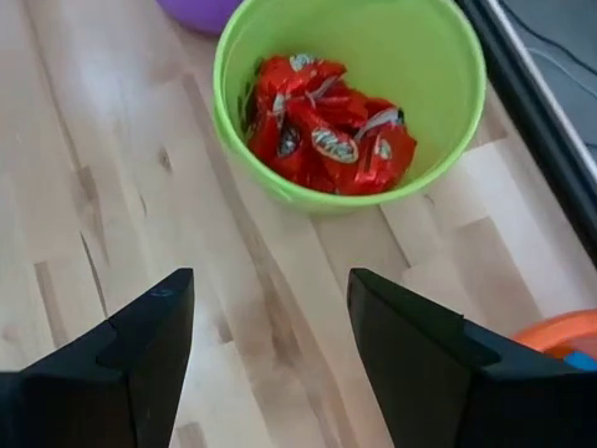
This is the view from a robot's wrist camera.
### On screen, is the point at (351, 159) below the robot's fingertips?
no

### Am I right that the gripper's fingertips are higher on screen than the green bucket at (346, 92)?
no

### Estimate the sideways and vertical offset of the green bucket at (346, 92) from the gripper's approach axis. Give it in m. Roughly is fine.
0.06 right and 0.04 up

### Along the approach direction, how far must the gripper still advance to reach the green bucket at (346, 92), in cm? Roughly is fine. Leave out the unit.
21

